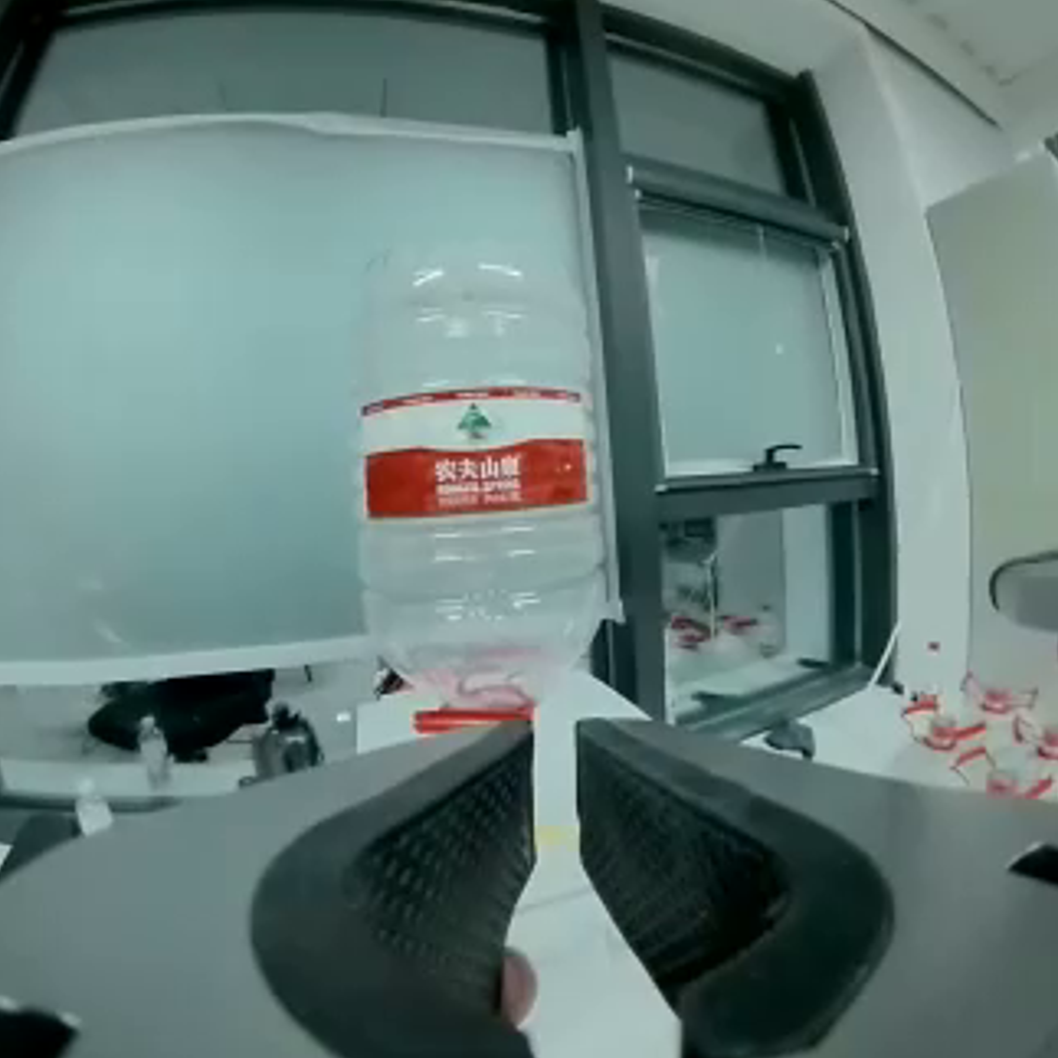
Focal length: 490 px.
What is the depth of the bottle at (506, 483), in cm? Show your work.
Real span ~ 19.4 cm
Opposite edges: (365, 483), (594, 483)
Span in pixels = 594 - 365 = 229 px
Depth = focal length * real span / span in pixels = 490 * 19.4 / 229 = 41.5 cm
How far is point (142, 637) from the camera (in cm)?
79.4
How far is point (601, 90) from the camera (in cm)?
108.9
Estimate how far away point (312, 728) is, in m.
1.035
